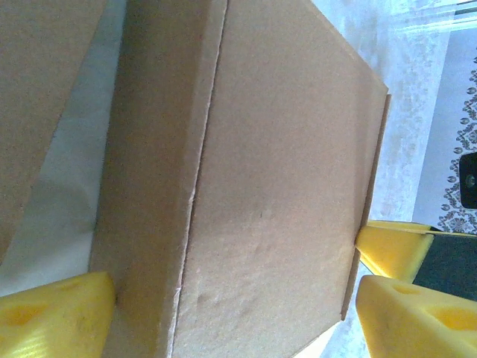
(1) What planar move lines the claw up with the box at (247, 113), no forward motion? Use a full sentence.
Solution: To point right at the box at (247, 113), I need to shift 3mm to the right and 51mm up.
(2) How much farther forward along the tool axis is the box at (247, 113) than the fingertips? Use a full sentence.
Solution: Depth-wise, along the approach, the box at (247, 113) lies in front of the fingers by 23mm.
